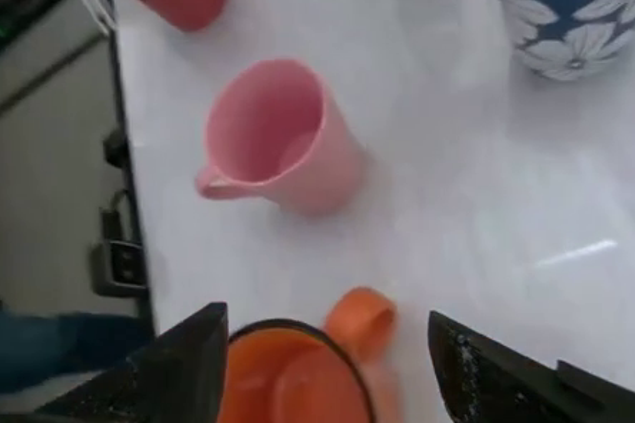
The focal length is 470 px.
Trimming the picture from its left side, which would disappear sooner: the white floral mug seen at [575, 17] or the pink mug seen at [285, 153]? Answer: The pink mug
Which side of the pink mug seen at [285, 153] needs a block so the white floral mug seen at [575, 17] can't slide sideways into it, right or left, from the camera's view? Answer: Right
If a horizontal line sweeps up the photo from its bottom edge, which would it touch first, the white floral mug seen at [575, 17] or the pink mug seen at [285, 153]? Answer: The pink mug
